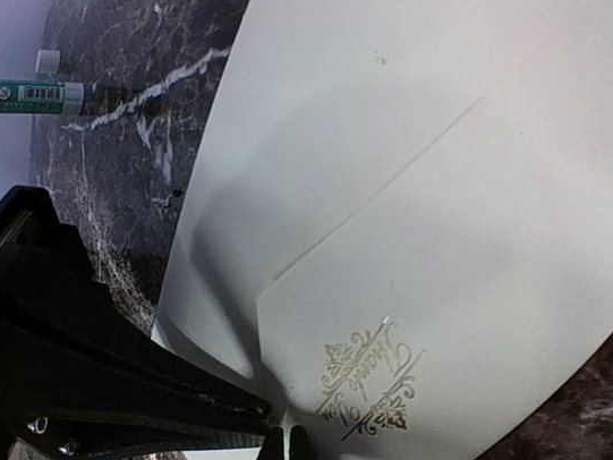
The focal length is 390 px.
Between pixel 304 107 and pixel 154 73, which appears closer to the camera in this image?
pixel 304 107

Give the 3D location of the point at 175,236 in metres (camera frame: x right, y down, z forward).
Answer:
(-0.047, 0.002, 0.134)

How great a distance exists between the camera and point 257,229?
0.10 meters

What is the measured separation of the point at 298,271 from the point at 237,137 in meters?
0.04

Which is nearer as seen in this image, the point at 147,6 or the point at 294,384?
the point at 294,384

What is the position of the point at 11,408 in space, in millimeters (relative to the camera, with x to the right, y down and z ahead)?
(-66, 40, 63)

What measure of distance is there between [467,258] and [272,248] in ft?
0.16

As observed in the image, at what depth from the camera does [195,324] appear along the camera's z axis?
128 millimetres

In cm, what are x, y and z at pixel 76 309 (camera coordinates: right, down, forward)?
(-5.7, 2.0, 8.4)

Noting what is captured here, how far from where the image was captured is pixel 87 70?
0.22 metres

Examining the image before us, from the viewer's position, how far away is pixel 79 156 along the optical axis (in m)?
0.23

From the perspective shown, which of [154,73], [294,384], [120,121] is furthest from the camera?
[120,121]

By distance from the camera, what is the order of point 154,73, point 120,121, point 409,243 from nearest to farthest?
point 409,243 < point 154,73 < point 120,121

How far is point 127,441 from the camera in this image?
95 mm

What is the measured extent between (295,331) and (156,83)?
113 mm

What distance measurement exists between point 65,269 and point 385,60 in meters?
0.09

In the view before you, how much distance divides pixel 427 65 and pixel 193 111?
3.28 inches

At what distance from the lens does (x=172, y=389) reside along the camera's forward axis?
0.09m

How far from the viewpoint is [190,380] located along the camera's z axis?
8.7 cm

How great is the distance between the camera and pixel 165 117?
137 mm

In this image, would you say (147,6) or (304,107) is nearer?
(304,107)

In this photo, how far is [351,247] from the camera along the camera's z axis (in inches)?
3.13

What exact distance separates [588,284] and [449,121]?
35 millimetres
